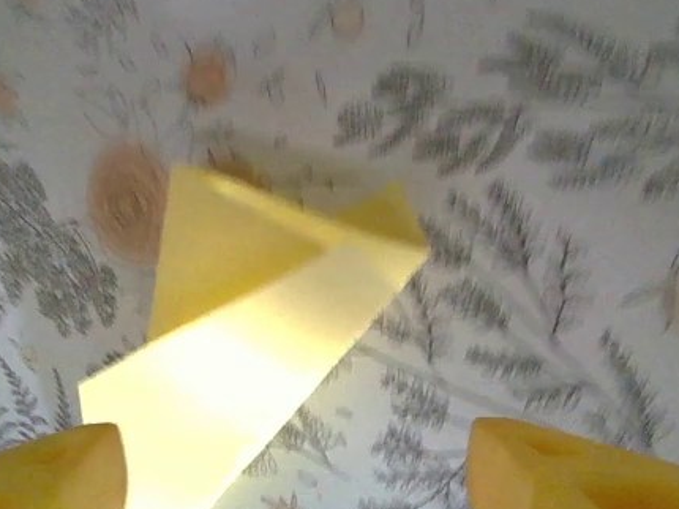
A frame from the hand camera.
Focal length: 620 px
The surface at <469, 168> sits one hundred forty-seven millimetres from the camera.
Along the camera's viewing axis, the paper located at <239, 342> is one hundred sixty-one millimetres out.
The vector from the paper located at <239, 342> to the surface at <193, 481> has a length of fifty-six millimetres.
